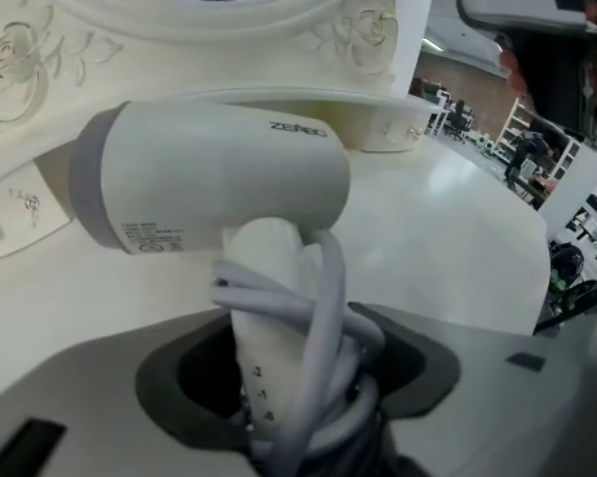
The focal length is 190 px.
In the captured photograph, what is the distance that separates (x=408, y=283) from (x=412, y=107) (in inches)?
9.96

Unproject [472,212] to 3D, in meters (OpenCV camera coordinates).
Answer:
(0.235, -0.028, 0.210)

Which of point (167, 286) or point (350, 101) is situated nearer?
point (167, 286)

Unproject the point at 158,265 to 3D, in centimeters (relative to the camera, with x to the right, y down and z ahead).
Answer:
(-10.5, 2.3, 13.0)

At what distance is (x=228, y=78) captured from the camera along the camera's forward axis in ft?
0.645

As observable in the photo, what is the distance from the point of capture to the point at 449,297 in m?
0.134

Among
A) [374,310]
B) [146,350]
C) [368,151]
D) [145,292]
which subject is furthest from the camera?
[368,151]

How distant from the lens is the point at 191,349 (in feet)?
0.216

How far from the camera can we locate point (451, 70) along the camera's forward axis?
3133 millimetres

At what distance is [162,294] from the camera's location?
0.387ft

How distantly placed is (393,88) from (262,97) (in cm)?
38.2

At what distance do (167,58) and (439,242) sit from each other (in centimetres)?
36.9

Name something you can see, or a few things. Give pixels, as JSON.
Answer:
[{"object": "pale cord", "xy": [331, 314]}, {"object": "hair dryer", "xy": [211, 188]}]

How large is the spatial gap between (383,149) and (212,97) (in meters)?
0.262

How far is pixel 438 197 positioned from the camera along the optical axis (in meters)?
0.223

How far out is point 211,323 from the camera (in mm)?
84

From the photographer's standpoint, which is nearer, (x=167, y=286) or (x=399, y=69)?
(x=167, y=286)

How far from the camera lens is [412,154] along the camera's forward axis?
11.94 inches
